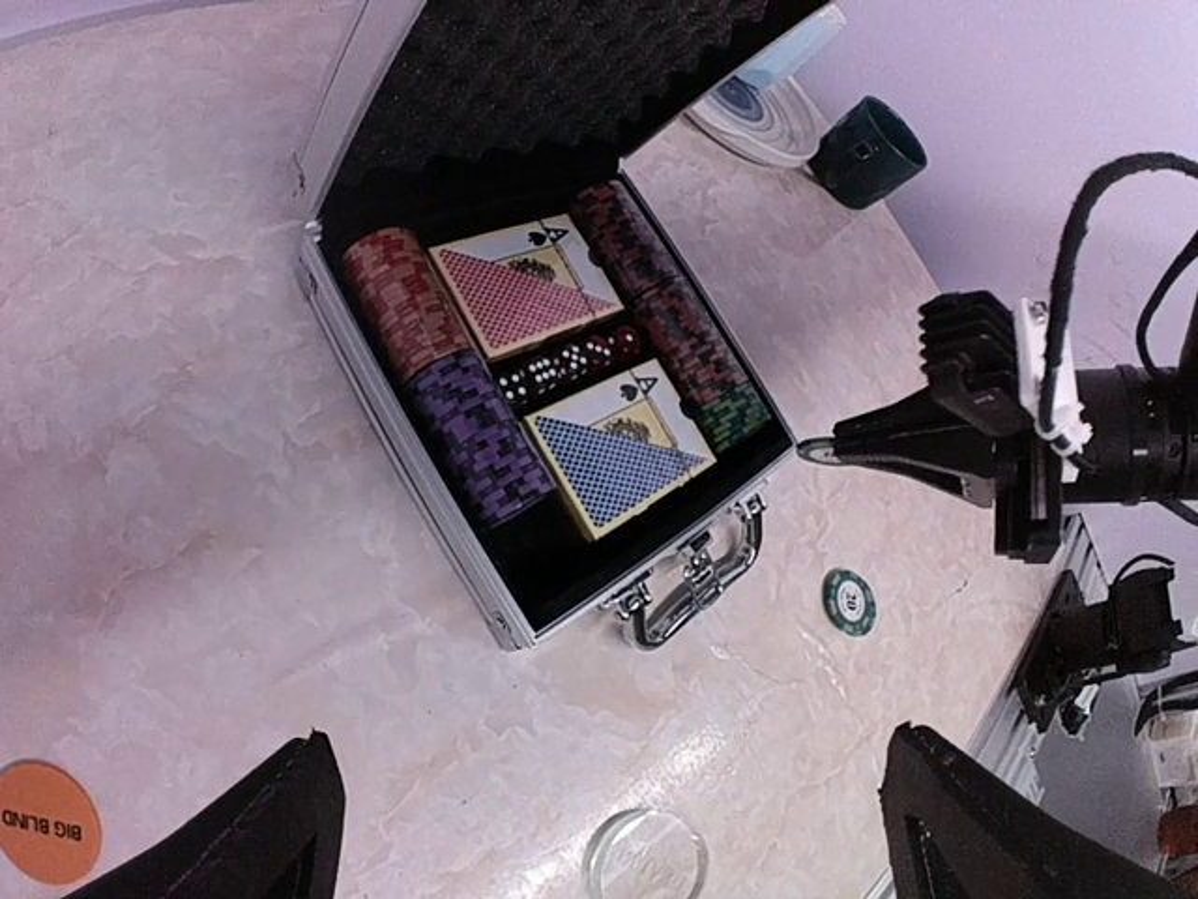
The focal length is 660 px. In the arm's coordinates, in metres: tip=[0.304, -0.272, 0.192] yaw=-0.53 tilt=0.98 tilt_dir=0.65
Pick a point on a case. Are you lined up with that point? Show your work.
Case: at (468, 117)
Spot straight below the gripper: (385, 745)
Gap right in the picture ≈ -0.013 m (measured parallel to the ground, though from here the point appears right of the landing spot)
Gap up in the picture ≈ 0.256 m
Picture right, in the arm's axes = (cos(yaw), sin(yaw)) = (cos(-0.53), sin(-0.53)) = (0.863, -0.506)
Picture up, in the arm's axes = (-sin(yaw), cos(yaw)) = (0.506, 0.863)
Move = gap right × picture right + gap up × picture up = -0.013 × (0.863, -0.506) + 0.256 × (0.506, 0.863) = (0.118, 0.228) m
Goal = tip + move = (0.304, -0.272) + (0.118, 0.228) = (0.422, -0.044) m
Length of the move = √(0.118² + 0.228²) = 0.257 m
Lined up (within 0.02 m)? 0.257 ≥ 0.02, so no
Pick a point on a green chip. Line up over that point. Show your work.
Green chip: at (850, 604)
Spot straight below the gripper: (385, 745)
Gap right in the picture ≈ 0.275 m
Gap up in the picture ≈ 0.078 m
Picture right, in the arm's axes = (cos(yaw), sin(yaw)) = (cos(-0.53), sin(-0.53)) = (0.863, -0.506)
Picture up, in the arm's axes = (-sin(yaw), cos(yaw)) = (0.506, 0.863)
Move = gap right × picture right + gap up × picture up = 0.275 × (0.863, -0.506) + 0.078 × (0.506, 0.863) = (0.277, -0.072) m
Goal = tip + move = (0.304, -0.272) + (0.277, -0.072) = (0.581, -0.344) m
Length of the move = √(0.277² + (-0.072)²) = 0.286 m
Lined up to begin with (within 0.02 m)? 0.286 ≥ 0.02, so no
